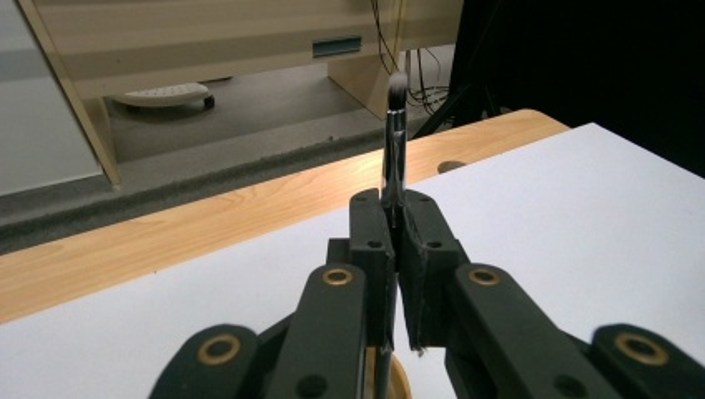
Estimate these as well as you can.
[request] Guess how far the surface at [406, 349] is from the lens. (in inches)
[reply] ~10.0 inches
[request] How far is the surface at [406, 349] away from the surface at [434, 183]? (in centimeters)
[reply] ~19.7 centimeters
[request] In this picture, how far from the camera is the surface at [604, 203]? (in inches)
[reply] ~15.5 inches
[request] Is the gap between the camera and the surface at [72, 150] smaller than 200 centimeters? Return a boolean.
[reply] true
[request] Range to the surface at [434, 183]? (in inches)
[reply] ~15.7 inches
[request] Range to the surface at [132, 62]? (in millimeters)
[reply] ~1097 millimeters
